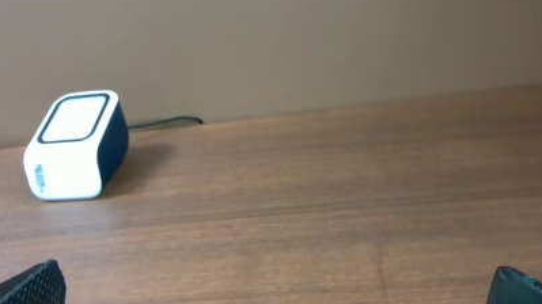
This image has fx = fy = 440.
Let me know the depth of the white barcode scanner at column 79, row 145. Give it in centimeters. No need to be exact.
48 cm
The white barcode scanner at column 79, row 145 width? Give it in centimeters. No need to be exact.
11 cm
